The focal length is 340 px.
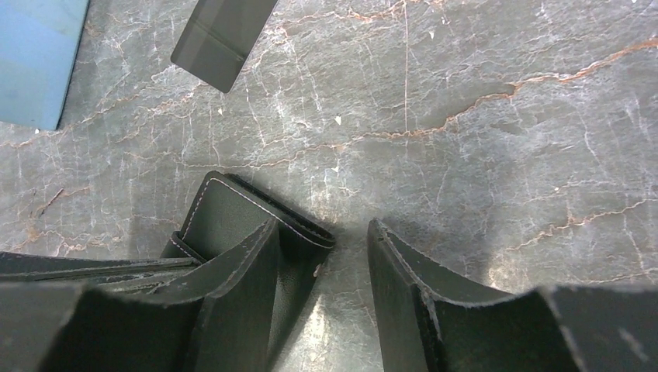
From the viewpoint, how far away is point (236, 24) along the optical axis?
191 mm

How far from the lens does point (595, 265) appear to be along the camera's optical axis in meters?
0.12

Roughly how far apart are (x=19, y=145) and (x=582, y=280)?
0.37 m

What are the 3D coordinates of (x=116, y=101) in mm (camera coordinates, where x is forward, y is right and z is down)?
(222, -140, -57)

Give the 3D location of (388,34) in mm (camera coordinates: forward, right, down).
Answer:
(159, 29, -73)

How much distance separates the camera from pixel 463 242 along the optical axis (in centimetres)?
14.0

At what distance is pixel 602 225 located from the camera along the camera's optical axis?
0.12 metres

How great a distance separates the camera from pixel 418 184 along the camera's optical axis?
148 mm

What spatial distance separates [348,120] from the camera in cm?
16.2

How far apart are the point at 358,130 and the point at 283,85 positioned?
49 mm

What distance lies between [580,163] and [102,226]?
0.26 m

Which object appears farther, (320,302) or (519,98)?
(320,302)

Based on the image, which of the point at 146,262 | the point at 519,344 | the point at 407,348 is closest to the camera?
the point at 519,344

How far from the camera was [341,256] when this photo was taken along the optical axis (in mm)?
158

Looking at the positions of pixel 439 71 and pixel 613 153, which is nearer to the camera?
pixel 613 153

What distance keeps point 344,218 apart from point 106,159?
0.558 feet

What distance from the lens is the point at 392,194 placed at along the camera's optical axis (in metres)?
0.15

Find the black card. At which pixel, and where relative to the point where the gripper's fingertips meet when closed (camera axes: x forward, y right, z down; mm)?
(226, 35), offset (43, -57, -105)
